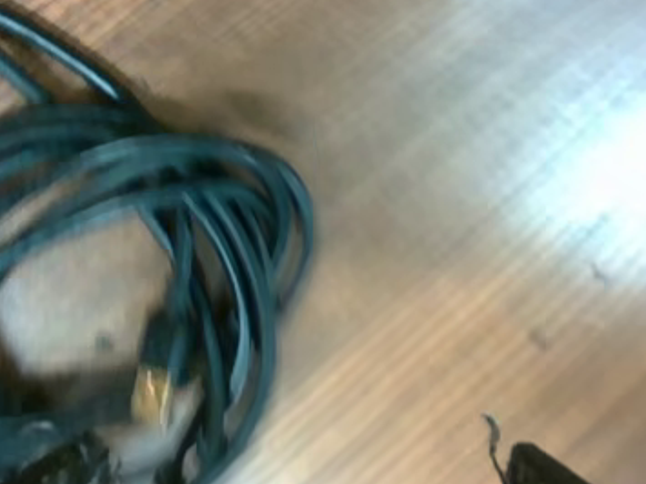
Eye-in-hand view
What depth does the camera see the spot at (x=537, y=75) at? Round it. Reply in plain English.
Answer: Looks like 0.21 m.
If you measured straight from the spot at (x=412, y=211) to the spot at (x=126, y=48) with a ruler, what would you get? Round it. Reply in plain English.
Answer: Roughly 0.10 m.
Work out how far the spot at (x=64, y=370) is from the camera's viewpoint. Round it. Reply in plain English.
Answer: Roughly 0.18 m from the viewpoint.
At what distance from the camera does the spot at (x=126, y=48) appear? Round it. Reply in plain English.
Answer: Its depth is about 0.16 m.
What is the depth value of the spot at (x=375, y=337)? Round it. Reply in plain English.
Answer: Around 0.21 m.
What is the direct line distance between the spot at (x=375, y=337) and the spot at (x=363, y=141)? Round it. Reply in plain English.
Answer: ~0.07 m
